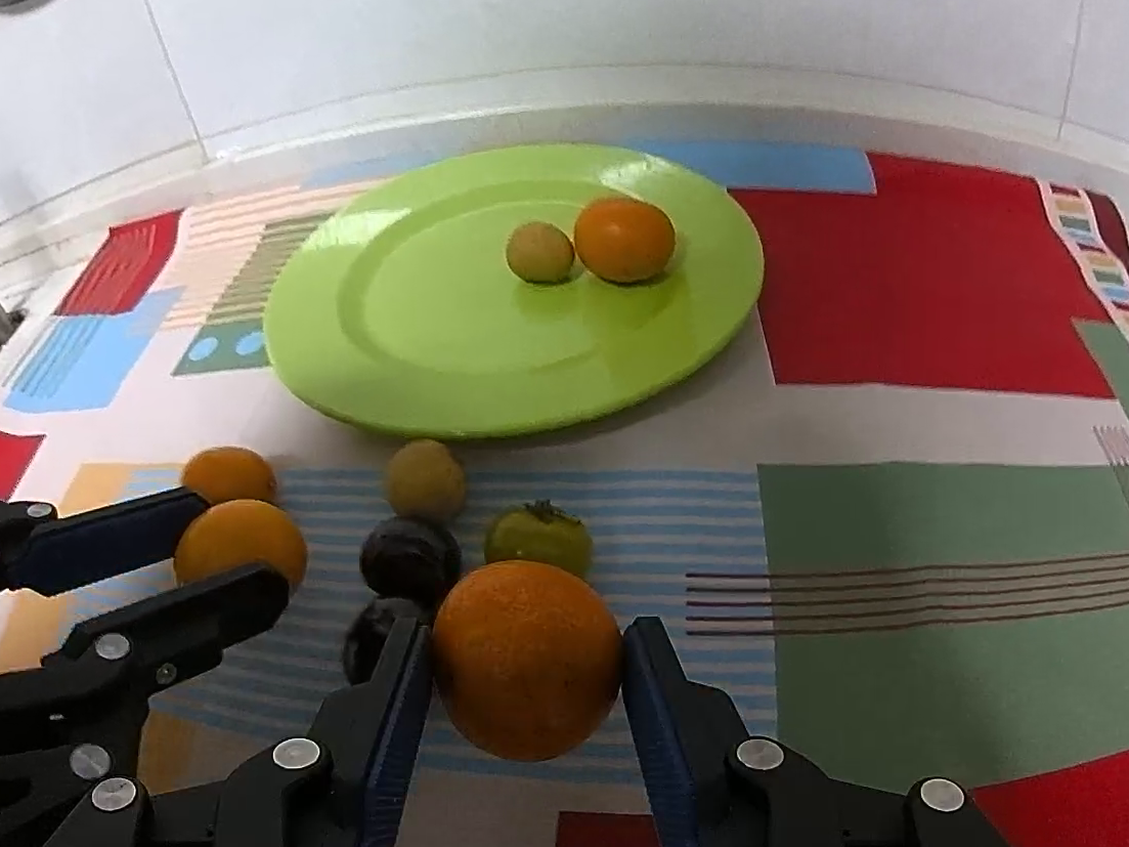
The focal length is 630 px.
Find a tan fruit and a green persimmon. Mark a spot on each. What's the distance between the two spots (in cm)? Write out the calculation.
Tan fruit: at (425, 480), depth: about 18.5 cm
Green persimmon: at (538, 536), depth: about 16.5 cm
Offset in the image plane: about 3.6 cm
Depth offset = 18.5 - 16.5 = 2.0 cm
Straight-line distance = sqrt(offset in the image plane^2 + depth offset^2) = sqrt(3.6^2 + 2.0^2) = 4.1 cm
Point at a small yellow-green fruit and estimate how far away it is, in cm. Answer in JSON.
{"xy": [538, 253], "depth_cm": 25.1}
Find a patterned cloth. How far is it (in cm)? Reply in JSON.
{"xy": [926, 561], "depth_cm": 16.4}
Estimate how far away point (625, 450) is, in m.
0.207
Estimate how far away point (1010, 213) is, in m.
0.264
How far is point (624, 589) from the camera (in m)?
0.176
